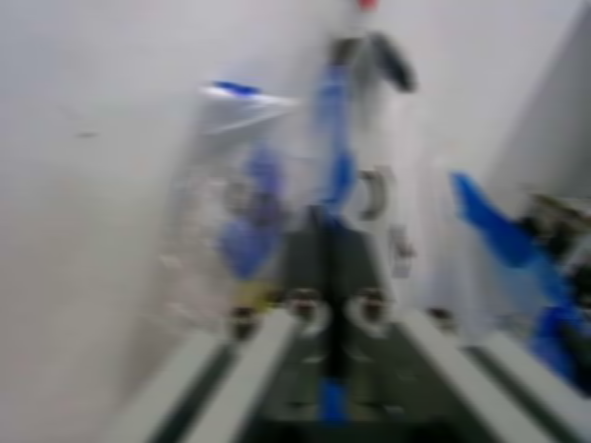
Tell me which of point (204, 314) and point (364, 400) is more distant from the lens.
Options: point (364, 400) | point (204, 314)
point (204, 314)
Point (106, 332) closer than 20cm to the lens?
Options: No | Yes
No
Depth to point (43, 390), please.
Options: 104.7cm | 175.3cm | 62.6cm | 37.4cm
37.4cm
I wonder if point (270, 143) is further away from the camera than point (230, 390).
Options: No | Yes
Yes
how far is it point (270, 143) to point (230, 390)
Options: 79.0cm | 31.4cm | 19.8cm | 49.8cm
31.4cm
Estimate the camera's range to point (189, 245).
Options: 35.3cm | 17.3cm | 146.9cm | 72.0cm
35.3cm
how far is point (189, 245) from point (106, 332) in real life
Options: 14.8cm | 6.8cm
14.8cm
